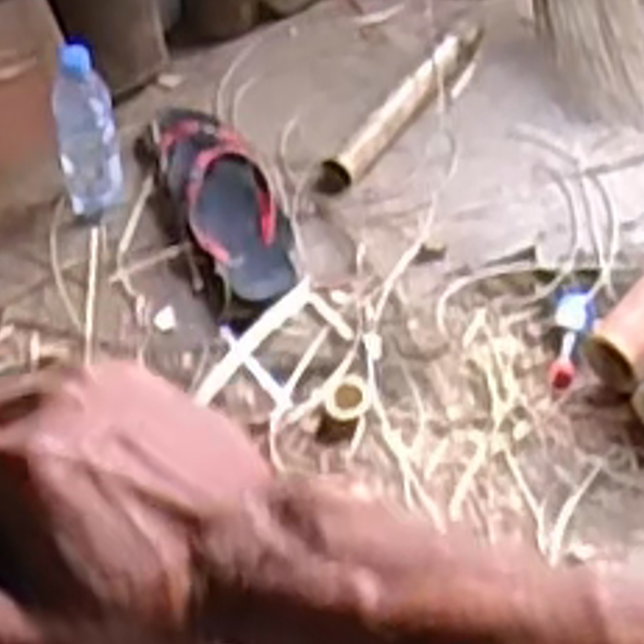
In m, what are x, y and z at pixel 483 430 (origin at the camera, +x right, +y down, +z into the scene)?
(0.172, 0.114, 1.675)

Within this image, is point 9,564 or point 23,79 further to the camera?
point 23,79

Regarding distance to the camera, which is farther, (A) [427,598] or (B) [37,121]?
(B) [37,121]

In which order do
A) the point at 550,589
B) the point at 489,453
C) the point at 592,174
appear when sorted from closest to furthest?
1. the point at 550,589
2. the point at 489,453
3. the point at 592,174

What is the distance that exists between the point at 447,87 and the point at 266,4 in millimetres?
271

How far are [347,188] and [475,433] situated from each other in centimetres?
35.2

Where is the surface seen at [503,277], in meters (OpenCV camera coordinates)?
(0.207, -0.051, 1.788)

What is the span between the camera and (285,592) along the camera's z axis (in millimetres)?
461

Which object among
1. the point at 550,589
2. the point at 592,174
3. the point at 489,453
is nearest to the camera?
the point at 550,589

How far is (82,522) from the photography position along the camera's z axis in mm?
446

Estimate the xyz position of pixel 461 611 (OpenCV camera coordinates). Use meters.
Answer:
(0.039, 0.080, 0.443)

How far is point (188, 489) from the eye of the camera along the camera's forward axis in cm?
47.1

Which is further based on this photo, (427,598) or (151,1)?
(151,1)

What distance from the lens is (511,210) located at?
72.03 inches

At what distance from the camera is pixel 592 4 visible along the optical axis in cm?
190.7

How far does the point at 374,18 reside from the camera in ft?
6.633

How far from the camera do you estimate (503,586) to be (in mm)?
446

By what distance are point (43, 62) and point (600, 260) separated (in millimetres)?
677

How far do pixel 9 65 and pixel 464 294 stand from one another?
57.5cm

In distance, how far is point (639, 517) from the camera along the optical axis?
5.293 feet

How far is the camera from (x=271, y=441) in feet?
5.539

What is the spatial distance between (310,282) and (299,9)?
0.445 metres

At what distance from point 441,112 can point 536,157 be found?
0.130 m
